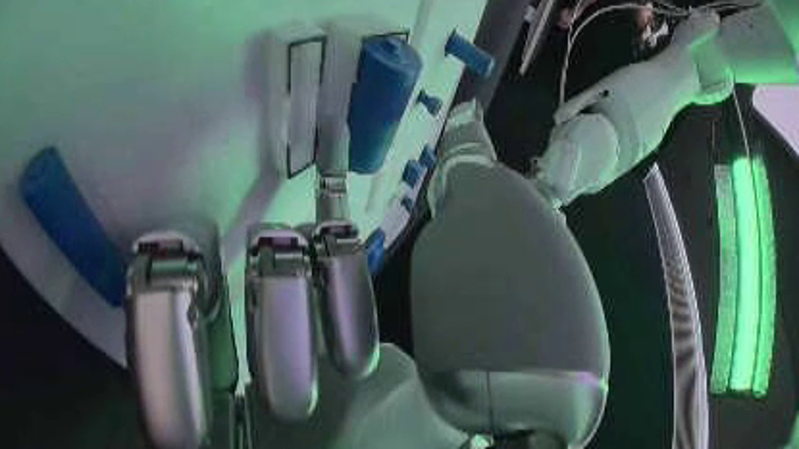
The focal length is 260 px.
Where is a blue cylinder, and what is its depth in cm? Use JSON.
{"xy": [387, 68], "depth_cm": 10.9}
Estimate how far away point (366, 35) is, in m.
0.105
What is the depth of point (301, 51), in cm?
9.0
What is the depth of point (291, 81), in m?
0.094
